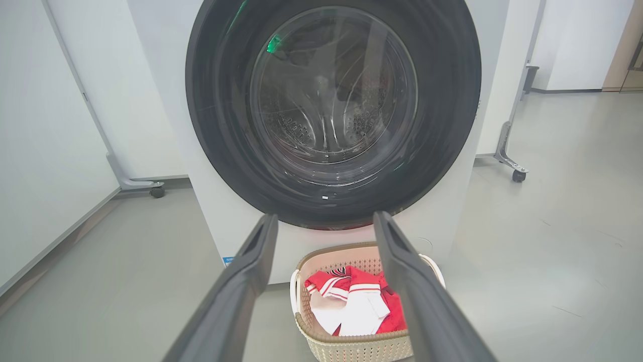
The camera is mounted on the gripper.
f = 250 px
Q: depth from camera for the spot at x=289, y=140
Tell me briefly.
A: About 408 millimetres from the camera.
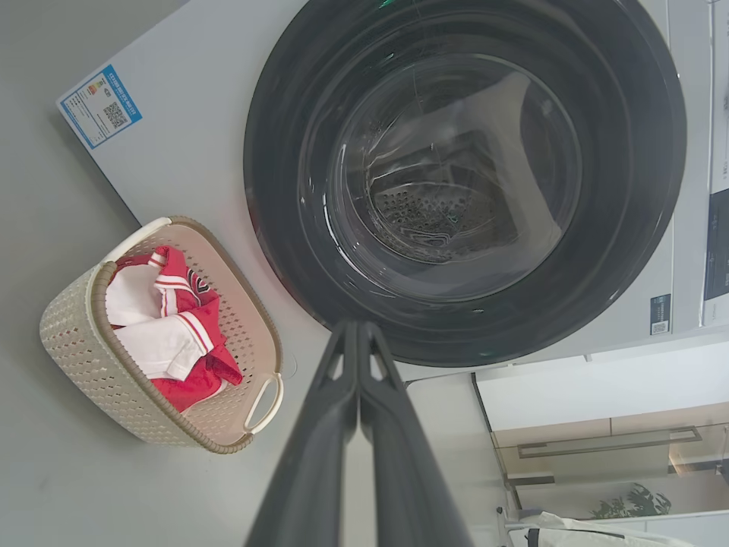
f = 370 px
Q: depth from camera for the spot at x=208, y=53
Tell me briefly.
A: About 331 millimetres from the camera.
